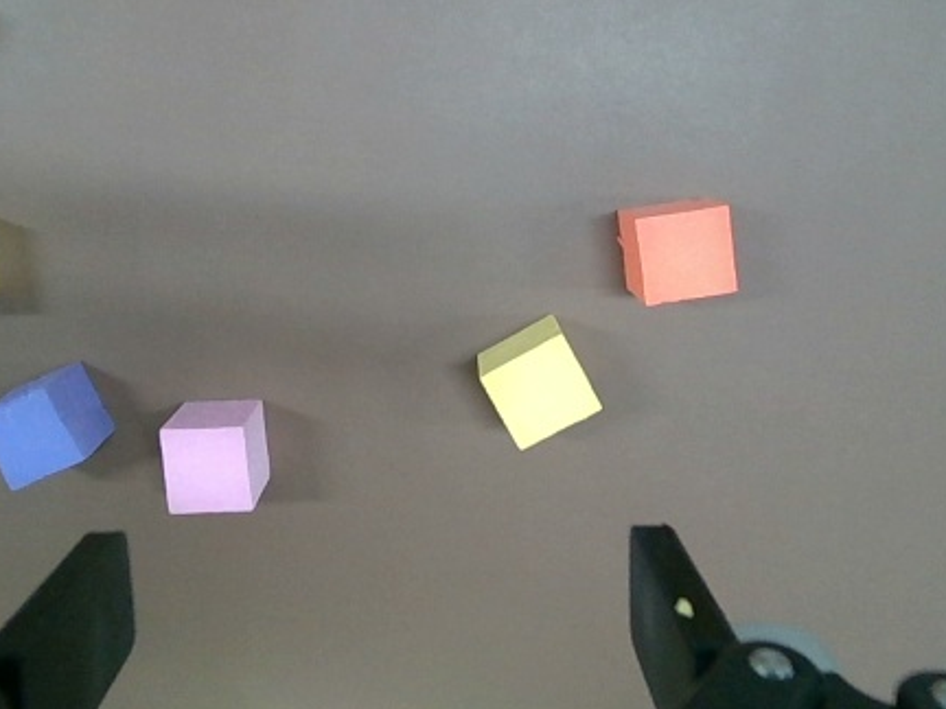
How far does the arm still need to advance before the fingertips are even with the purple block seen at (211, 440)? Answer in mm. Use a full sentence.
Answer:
The approach-axis offset between the TCP and the purple block seen at (211, 440) is 402 mm.
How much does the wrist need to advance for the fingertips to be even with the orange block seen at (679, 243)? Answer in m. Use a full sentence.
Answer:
The fingertips would come level with the orange block seen at (679, 243) after a forward move of 0.389 m.
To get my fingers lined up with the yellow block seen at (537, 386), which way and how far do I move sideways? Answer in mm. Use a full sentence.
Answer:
To be in line with the yellow block seen at (537, 386), the fingertips should slide 81 mm right.
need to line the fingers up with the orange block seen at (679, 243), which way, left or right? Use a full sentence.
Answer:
Relative to the gripper, the orange block seen at (679, 243) is on the right.
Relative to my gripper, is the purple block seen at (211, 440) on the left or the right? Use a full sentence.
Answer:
The purple block seen at (211, 440) is positioned to the gripper's left.
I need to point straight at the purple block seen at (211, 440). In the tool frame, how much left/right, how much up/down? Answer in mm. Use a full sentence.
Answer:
In the end effector's frame, pointing the fingers straight at the purple block seen at (211, 440) calls for a shift of 141 mm left and 131 mm down.
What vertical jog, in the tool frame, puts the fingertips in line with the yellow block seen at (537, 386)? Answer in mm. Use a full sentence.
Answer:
The up/down move of the end effector in its own frame that lines it up with the yellow block seen at (537, 386) is 91 mm down.
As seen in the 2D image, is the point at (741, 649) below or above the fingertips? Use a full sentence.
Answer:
The point at (741, 649) appears below the fingertips in the 2D image.
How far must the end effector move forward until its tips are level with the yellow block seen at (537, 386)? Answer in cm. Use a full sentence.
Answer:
The forward distance from the fingertips along the tool axis to the yellow block seen at (537, 386) is 39.6 cm.
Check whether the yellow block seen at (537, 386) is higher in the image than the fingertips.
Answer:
Yes.
